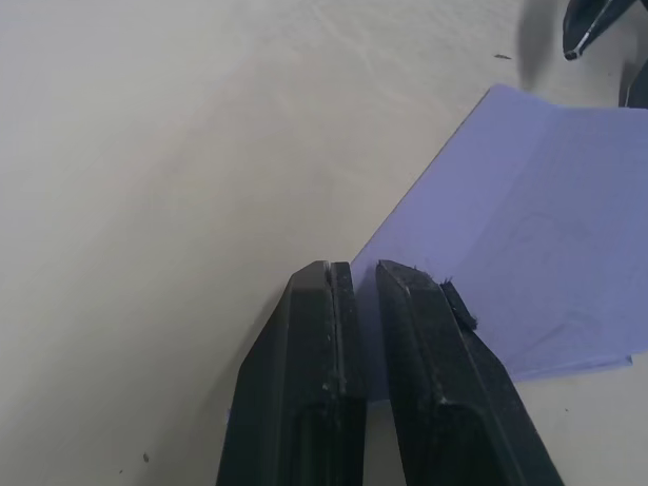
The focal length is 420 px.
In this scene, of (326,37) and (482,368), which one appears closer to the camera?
(482,368)

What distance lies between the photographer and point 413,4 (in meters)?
0.183

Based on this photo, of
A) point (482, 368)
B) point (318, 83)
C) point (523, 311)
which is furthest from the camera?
point (318, 83)

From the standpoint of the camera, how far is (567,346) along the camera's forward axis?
3.78 inches

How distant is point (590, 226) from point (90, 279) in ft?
0.435

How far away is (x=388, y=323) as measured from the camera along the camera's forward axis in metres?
0.078

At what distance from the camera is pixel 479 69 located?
166 mm

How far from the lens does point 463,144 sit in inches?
5.49

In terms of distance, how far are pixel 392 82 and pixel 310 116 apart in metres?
0.039

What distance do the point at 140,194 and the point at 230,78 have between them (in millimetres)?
54

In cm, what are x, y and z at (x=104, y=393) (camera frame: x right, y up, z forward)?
(-4.4, -3.0, 8.3)

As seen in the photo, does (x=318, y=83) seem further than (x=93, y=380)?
Yes

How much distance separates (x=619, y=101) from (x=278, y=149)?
0.147 m

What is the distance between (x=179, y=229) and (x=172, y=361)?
3.3 centimetres

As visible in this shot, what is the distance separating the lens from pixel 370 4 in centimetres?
17.6

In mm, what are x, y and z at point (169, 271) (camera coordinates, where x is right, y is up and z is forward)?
(-37, -7, 99)

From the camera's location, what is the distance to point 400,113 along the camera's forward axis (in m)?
0.144

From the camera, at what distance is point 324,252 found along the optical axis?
109 mm

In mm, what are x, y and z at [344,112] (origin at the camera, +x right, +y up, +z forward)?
(7, 44, 139)

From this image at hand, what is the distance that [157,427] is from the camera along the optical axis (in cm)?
8.1

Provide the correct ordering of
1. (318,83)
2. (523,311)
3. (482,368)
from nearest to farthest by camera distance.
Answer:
1. (482,368)
2. (523,311)
3. (318,83)

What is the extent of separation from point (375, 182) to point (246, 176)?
0.125 feet

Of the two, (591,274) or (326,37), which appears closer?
(591,274)
